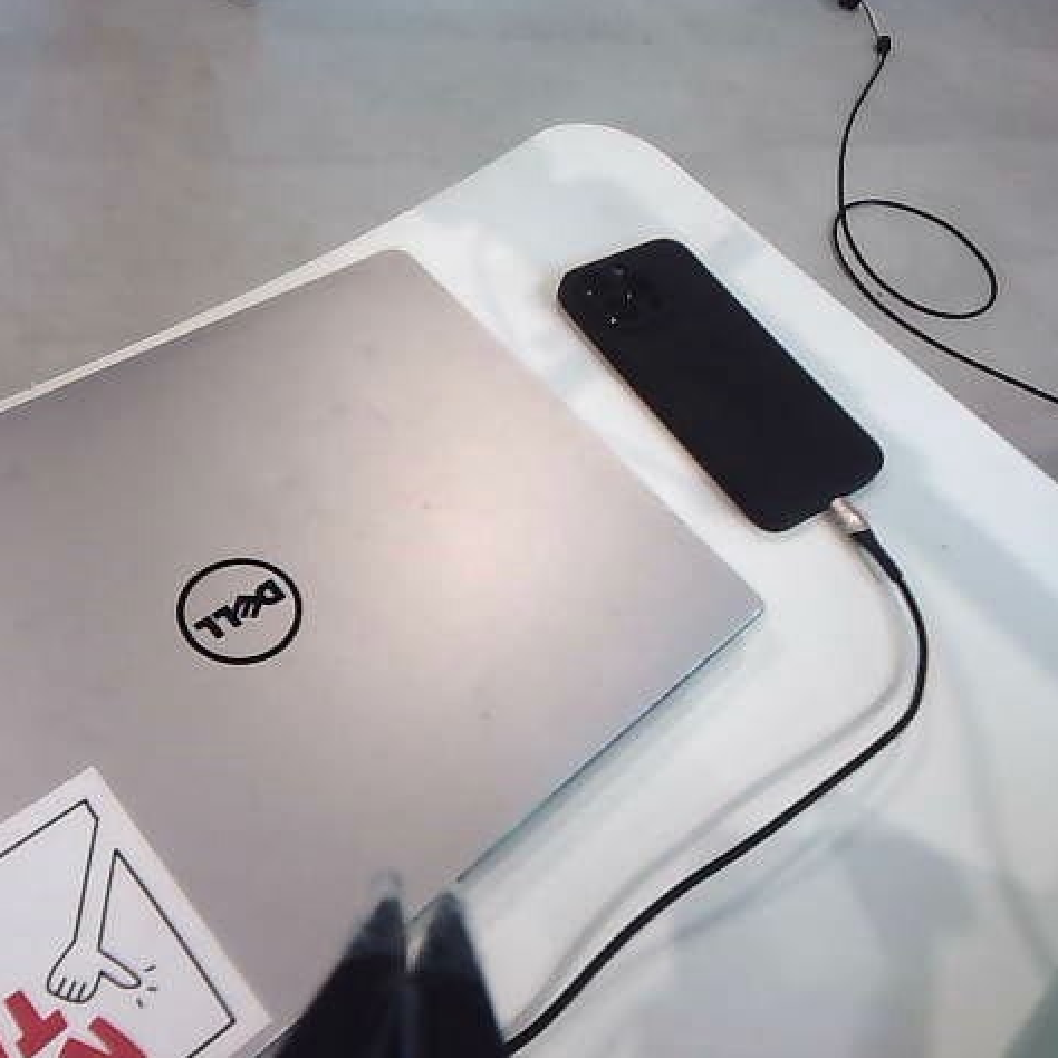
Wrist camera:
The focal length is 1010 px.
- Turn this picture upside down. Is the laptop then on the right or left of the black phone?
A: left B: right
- B
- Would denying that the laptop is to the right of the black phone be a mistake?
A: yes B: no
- B
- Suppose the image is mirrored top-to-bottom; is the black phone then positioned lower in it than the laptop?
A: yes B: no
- A
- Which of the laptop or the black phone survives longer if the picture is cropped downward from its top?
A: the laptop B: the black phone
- A
